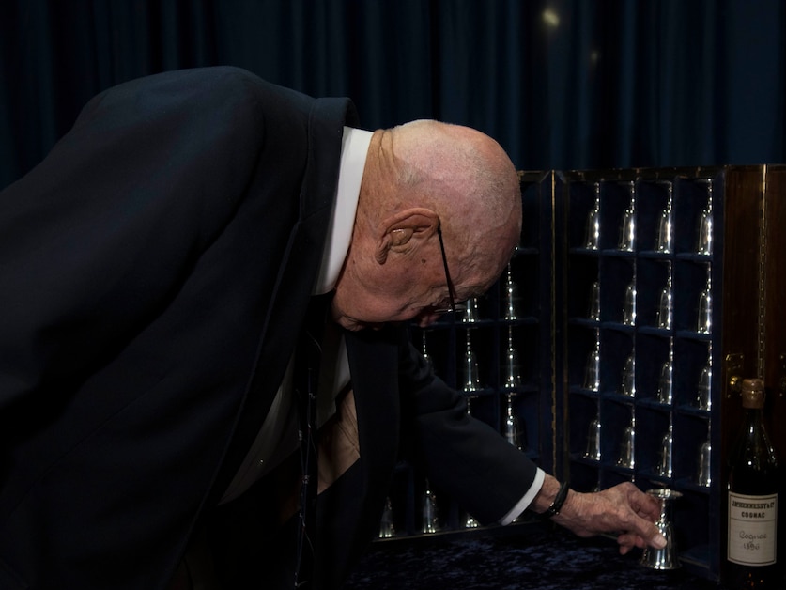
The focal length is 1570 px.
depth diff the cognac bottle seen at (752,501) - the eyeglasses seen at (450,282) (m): 0.5
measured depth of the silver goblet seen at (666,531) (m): 2.3
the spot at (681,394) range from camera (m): 2.4
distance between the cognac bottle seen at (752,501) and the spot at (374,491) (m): 0.6
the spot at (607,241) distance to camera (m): 2.4
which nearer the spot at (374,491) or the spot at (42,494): spot at (42,494)
